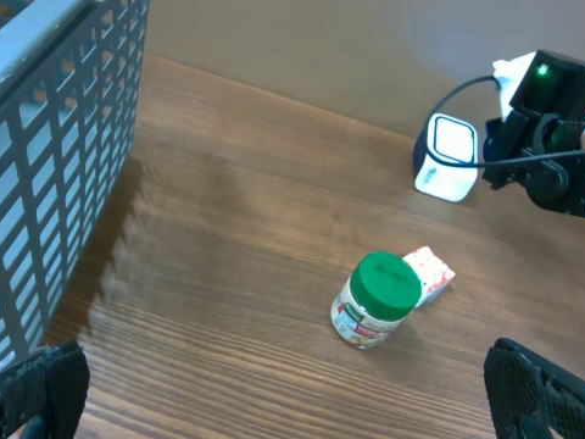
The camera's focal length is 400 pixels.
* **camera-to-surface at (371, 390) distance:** 0.388 m
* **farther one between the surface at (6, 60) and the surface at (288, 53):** The surface at (288, 53)
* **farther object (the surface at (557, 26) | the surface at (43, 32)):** The surface at (557, 26)
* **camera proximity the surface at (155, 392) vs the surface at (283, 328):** The surface at (155, 392)
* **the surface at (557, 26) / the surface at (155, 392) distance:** 0.742 m
